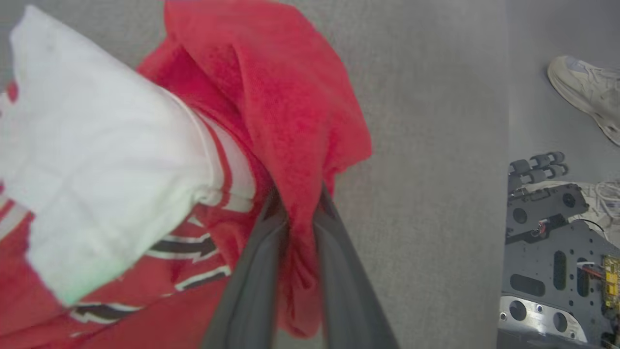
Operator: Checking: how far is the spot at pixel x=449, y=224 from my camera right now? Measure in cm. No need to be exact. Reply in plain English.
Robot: The spot at pixel x=449, y=224 appears at a camera distance of 15 cm.
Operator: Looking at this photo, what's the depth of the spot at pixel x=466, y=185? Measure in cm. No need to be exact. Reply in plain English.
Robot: The spot at pixel x=466, y=185 sits 16 cm from the camera.
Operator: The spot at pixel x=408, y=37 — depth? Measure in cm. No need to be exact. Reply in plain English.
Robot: From the look of it, the spot at pixel x=408, y=37 is 19 cm from the camera.
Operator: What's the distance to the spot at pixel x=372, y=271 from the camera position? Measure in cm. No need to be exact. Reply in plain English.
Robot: The spot at pixel x=372, y=271 sits 13 cm from the camera.
